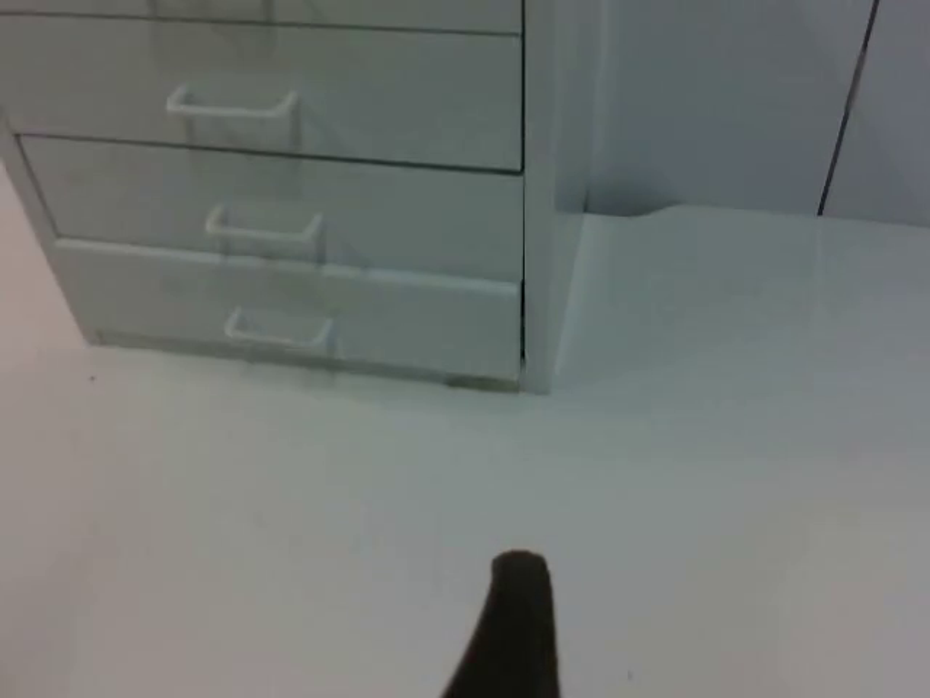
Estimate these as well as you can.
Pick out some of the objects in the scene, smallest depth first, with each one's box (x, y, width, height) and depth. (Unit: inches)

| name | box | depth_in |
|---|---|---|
| white drawer cabinet | [0, 0, 599, 391] | 20.0 |
| white drawer cabinet | [825, 0, 105, 227] | 27.8 |

